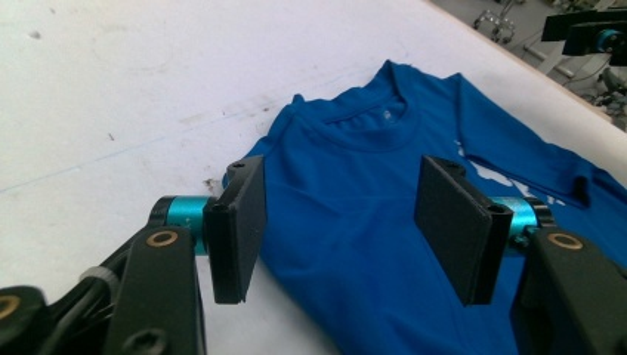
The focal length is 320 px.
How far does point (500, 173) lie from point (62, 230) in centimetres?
28.6

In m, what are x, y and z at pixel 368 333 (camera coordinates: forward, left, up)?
(0.133, -0.023, -0.065)

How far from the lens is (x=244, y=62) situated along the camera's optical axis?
252mm

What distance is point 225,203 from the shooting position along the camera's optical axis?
76 millimetres

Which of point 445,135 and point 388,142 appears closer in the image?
point 388,142

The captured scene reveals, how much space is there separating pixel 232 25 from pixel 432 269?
0.833ft

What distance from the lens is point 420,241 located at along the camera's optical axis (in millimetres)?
185

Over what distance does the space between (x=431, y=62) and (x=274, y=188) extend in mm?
284

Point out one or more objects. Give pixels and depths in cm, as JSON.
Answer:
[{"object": "fabric", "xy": [348, 244], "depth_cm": 16.4}]

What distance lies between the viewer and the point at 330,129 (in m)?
0.217

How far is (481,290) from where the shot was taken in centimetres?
7.7

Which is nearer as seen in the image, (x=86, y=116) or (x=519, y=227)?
(x=519, y=227)

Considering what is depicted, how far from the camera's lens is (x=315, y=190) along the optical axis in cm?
18.4

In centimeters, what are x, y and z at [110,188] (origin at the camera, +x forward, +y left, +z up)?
(15.1, 9.6, -0.5)

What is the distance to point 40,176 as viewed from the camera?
144 millimetres

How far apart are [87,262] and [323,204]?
4.26 inches

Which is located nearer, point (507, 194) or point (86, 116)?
point (86, 116)

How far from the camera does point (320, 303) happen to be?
0.438 ft
